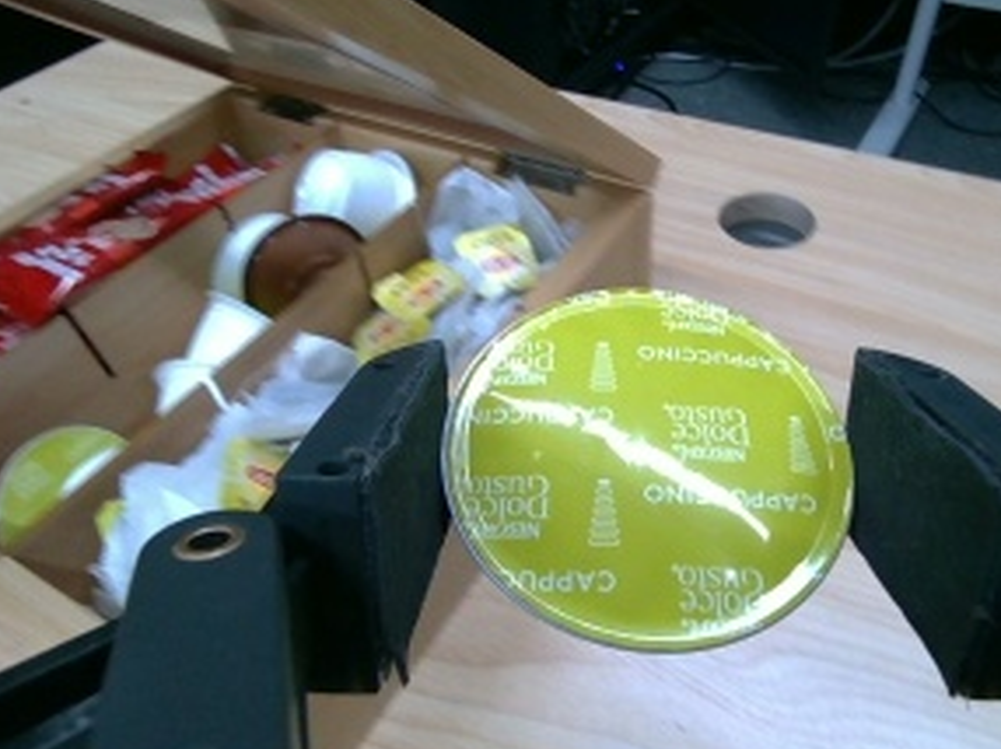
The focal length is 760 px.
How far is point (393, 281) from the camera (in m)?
0.285
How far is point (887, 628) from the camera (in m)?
0.245
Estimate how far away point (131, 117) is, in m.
0.506
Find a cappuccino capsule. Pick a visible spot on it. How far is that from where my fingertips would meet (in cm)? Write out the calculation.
Where the fingertips would meet: at (646, 421), depth ≈ 11.2 cm
Cappuccino capsule: at (645, 453), depth ≈ 8.8 cm
Ahead = object depth - fingertip depth = 8.8 - 11.2 = -2.4 cm
Right of the fingertips ≈ -0.2 cm
Down from the fingertips ≈ 0.2 cm
Straight-line distance = √(ahead² + right² + down²) = √((-2.4)² + (-0.2)² + 0.2²) = 2.4 cm
